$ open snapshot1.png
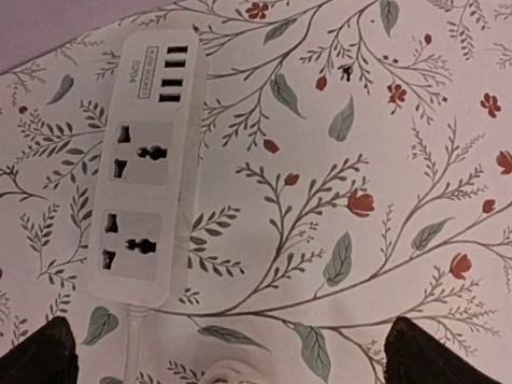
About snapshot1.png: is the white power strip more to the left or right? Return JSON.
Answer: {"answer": "left"}
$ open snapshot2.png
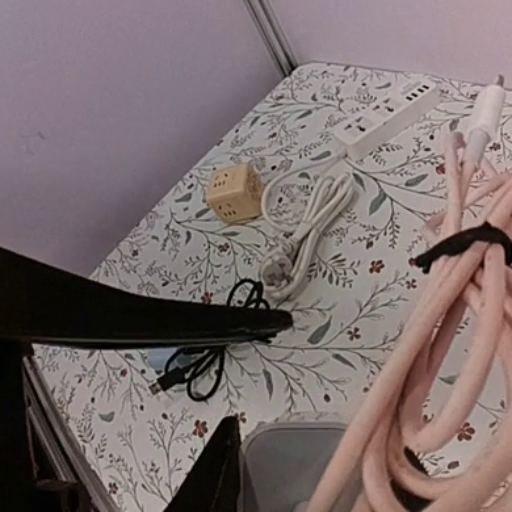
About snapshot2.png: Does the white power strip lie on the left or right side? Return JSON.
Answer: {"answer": "right"}
